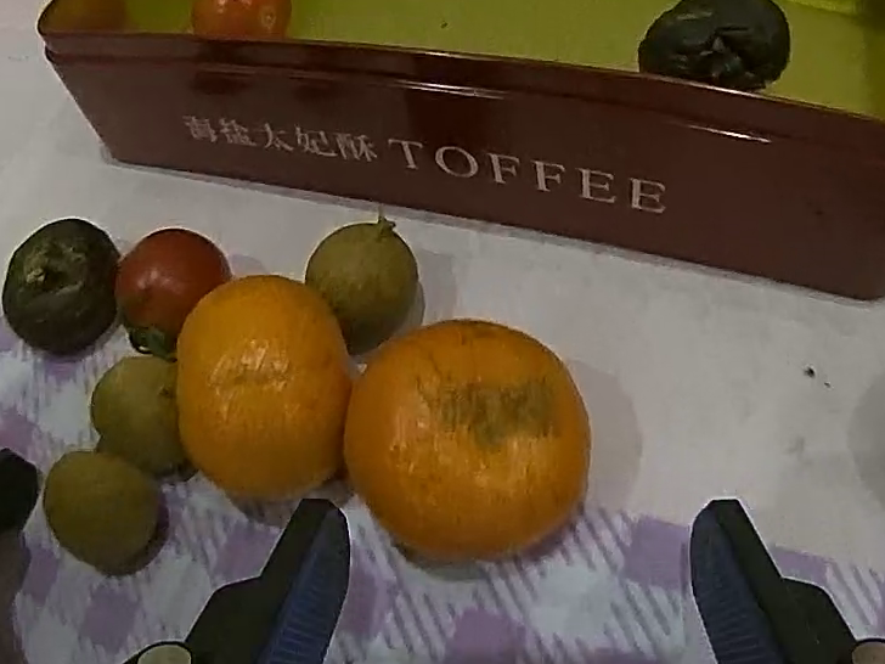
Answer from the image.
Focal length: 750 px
So which is further, the small red tomato located at [242, 4] or the larger orange mandarin located at [464, 416]?
The small red tomato
Before I do anything, I need to know how wide the larger orange mandarin located at [464, 416] is. Report lengths in mm.
40 millimeters
Not the pixel distance, the real one: how far is the larger orange mandarin located at [464, 416] from the small red tomato located at [242, 4], in mm?
152 millimeters
